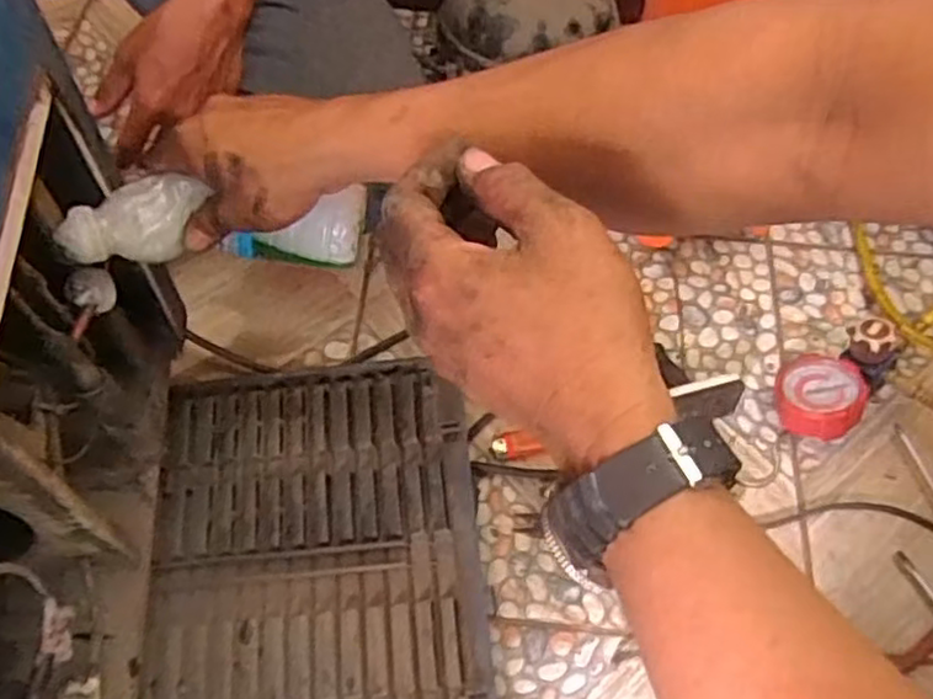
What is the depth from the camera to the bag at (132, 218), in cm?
47.2
